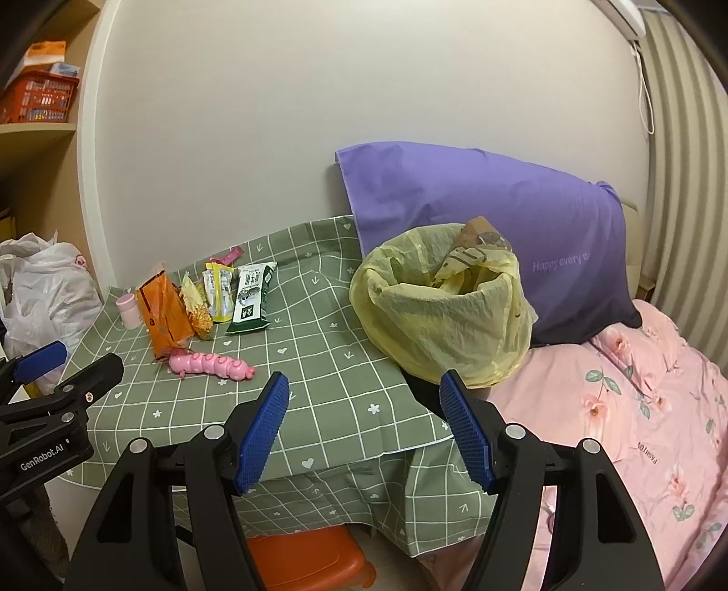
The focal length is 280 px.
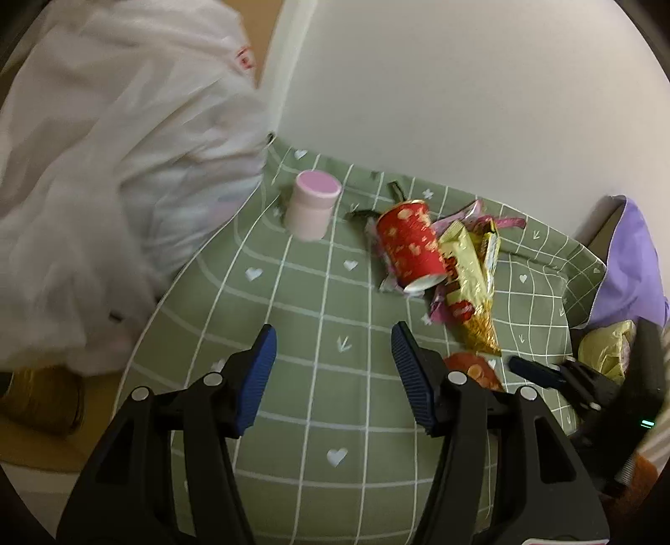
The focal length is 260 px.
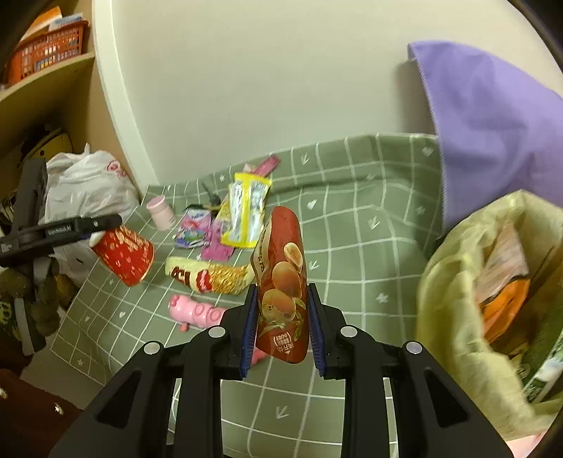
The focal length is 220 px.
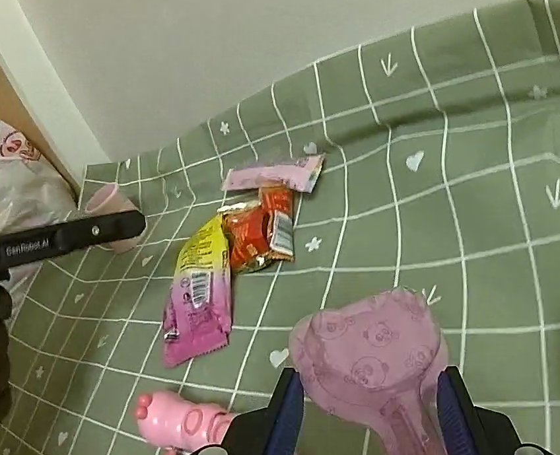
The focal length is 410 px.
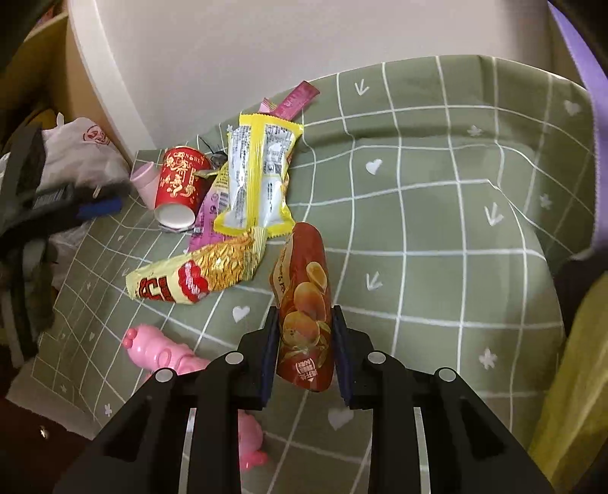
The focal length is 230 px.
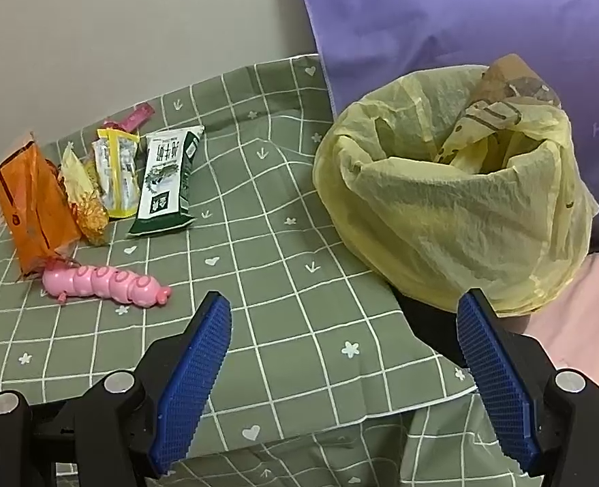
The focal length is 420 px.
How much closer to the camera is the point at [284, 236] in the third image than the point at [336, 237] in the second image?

0.198 metres

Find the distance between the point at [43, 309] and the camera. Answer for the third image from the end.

~0.420 metres

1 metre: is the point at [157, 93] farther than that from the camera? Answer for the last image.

no

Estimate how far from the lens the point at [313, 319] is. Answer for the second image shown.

~0.230 metres

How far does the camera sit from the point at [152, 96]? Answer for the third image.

~0.339 metres

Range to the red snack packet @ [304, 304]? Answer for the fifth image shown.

~0.098 metres

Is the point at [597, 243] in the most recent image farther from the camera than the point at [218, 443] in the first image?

yes

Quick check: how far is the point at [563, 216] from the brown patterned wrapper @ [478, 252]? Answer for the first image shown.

~0.517 metres

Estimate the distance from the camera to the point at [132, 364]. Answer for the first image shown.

~0.359 metres

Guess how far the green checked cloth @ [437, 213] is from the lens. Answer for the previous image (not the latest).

~0.144 metres

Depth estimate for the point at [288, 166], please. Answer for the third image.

~0.339 metres

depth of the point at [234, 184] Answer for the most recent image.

~0.513 metres

